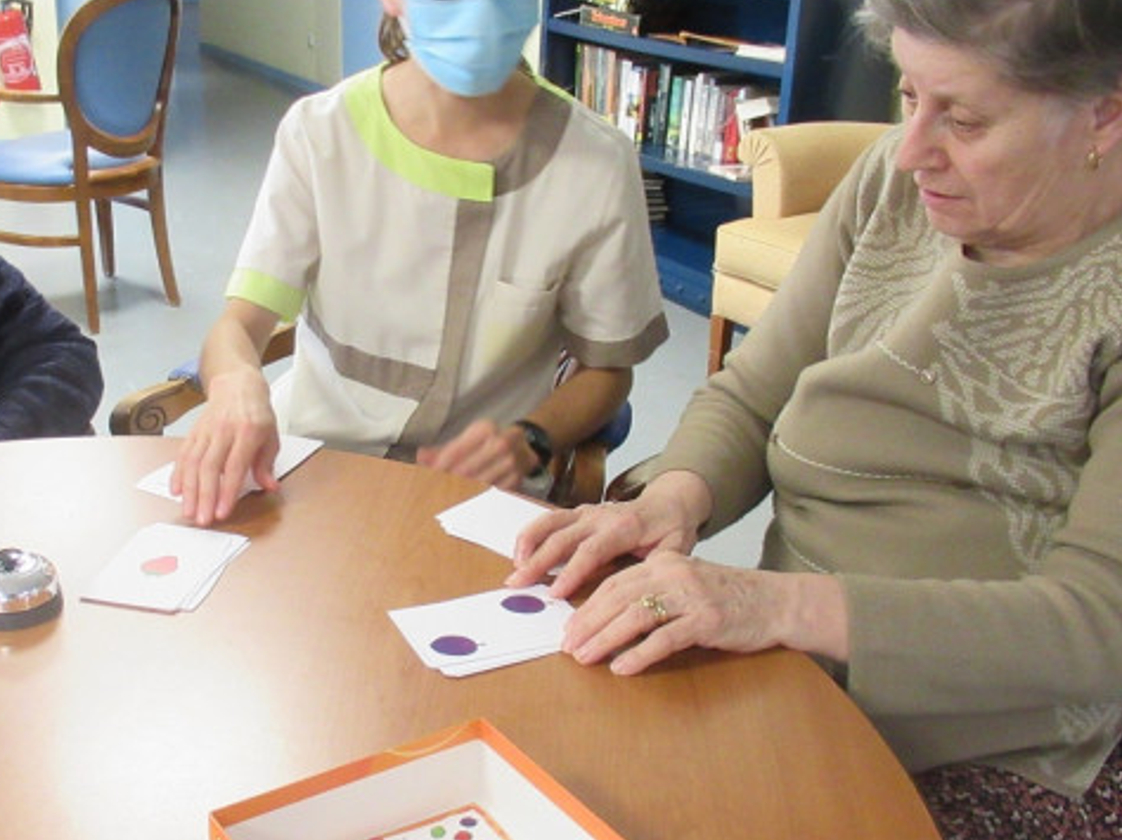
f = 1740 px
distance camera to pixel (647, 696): 3.9 ft
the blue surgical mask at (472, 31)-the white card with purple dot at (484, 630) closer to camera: the white card with purple dot
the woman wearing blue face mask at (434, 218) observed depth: 5.5 ft
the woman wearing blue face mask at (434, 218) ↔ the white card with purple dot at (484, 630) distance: 1.9 ft
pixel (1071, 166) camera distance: 4.1 ft
